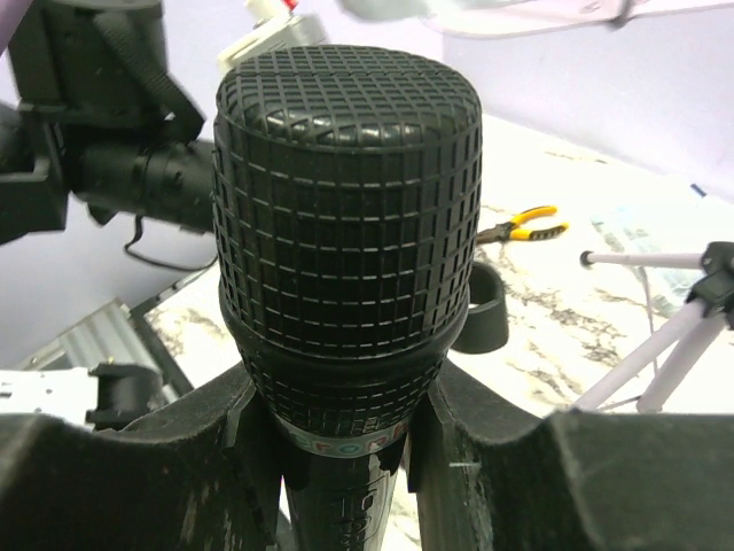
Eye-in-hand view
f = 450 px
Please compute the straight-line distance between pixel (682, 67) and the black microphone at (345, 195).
About 0.746 metres
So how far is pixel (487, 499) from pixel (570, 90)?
About 0.827 metres
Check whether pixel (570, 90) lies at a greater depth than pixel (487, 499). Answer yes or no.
Yes
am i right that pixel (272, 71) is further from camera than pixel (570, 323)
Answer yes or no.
No
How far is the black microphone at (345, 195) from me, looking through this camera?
About 0.049 metres
